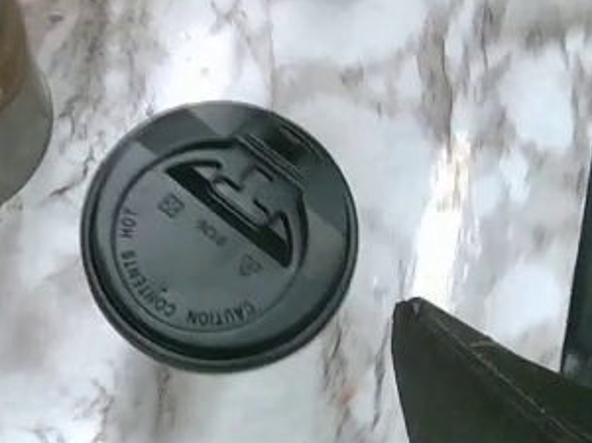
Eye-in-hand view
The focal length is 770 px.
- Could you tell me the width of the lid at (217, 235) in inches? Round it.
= 3
